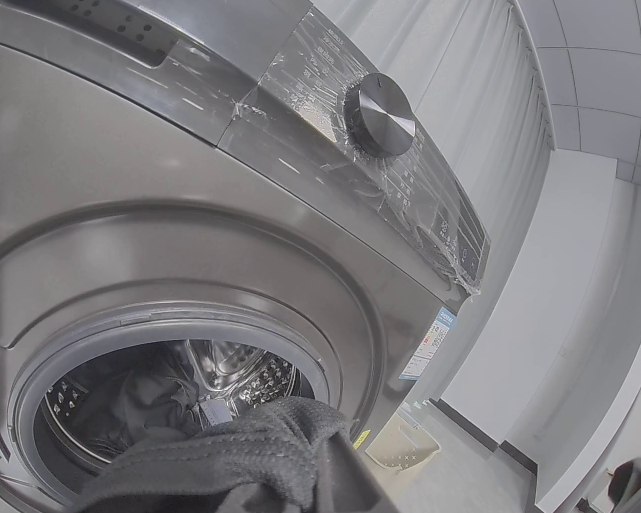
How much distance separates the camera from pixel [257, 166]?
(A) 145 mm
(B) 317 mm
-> (A)
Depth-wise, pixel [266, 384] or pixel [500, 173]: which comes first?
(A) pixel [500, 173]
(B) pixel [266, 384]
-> (B)
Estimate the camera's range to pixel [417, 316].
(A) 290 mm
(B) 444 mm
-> (A)
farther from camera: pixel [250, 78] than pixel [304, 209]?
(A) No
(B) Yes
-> (A)
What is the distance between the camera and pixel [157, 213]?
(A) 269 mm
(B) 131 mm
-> (B)
